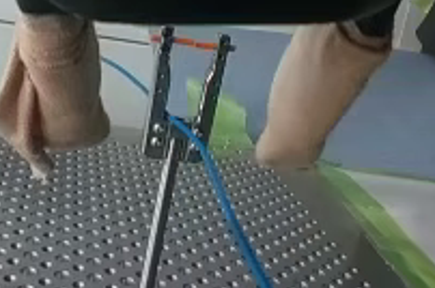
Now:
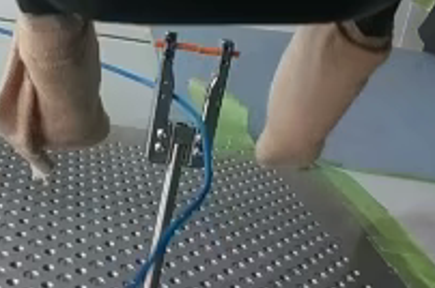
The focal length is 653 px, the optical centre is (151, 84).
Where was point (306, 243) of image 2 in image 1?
[304, 241]
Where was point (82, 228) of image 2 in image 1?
[80, 226]
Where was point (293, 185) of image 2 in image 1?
[291, 185]
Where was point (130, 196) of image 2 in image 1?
[128, 195]
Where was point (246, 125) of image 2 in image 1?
[244, 125]
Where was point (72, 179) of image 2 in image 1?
[70, 178]
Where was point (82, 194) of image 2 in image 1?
[80, 192]
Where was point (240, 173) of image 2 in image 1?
[238, 172]
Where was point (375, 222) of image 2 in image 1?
[373, 221]
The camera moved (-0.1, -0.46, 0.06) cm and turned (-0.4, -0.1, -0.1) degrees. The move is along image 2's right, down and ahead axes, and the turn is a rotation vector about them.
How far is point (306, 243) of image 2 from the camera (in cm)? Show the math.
Match in image 1: (304, 241)
Lens distortion: small
With the camera's turn undone = (304, 241) rotated by (0.4, 0.1, 0.1) degrees = (305, 237)
Disparity in y = 237 - 243 = -6 px, too small to triangulate
Estimated depth ≈ 51.6 cm
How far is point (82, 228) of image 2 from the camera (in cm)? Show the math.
Match in image 1: (80, 226)
Lens distortion: small
With the camera's turn undone = (80, 226) rotated by (0.4, 0.1, 0.1) degrees = (81, 221)
Disparity in y = 221 - 228 = -7 px, too small to triangulate
Estimated depth ≈ 47.0 cm
